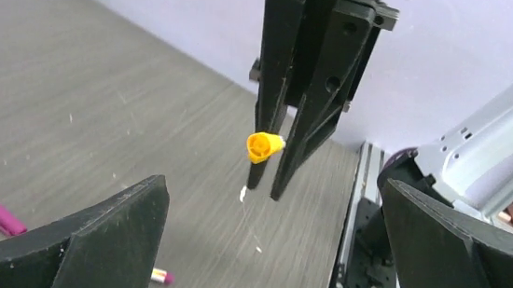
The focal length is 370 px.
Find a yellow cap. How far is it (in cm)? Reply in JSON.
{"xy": [264, 144], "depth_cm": 17.0}
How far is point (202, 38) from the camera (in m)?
0.790
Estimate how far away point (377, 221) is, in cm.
49.7
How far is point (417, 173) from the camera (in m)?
0.443
